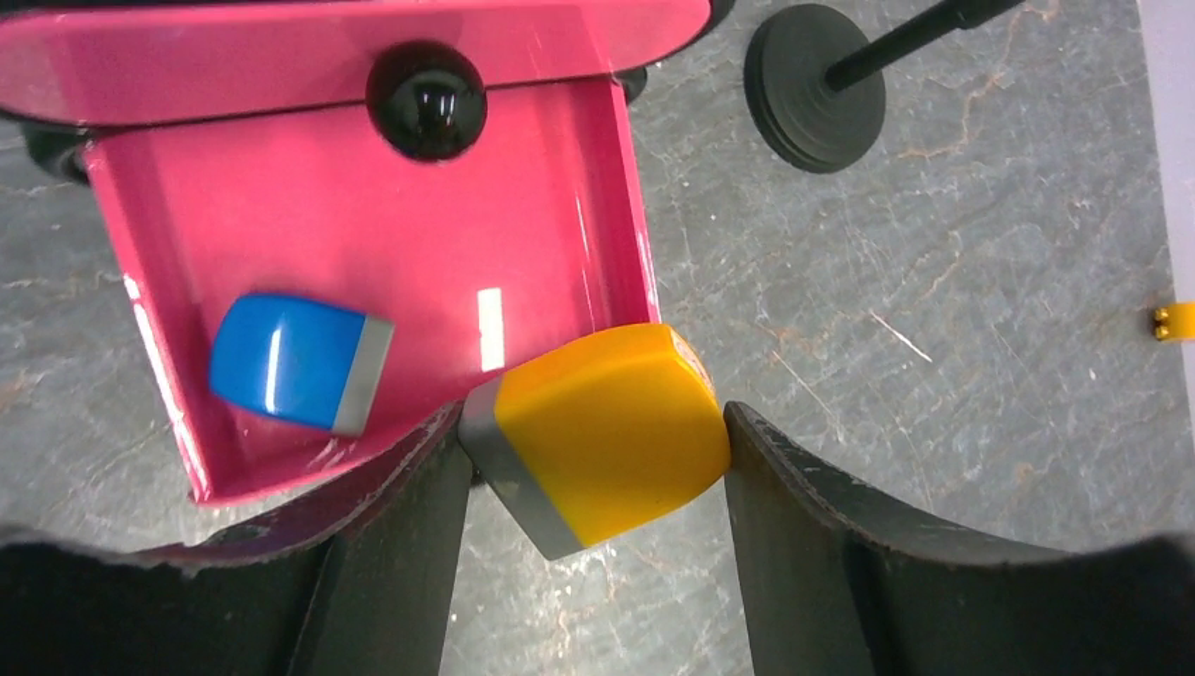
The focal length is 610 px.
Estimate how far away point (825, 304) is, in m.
0.405
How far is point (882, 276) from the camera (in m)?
0.428
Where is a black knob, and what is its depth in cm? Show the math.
Position in the image: (424, 97)
Edge pixels: (367, 102), (485, 102)
Apparent size = 485 - 367 = 118 px
Actual size ≈ 2.9 cm
Distance from the camera = focal length × actual size / apparent size = 610 × 2.9 / 118 = 15.0 cm
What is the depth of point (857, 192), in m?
0.422
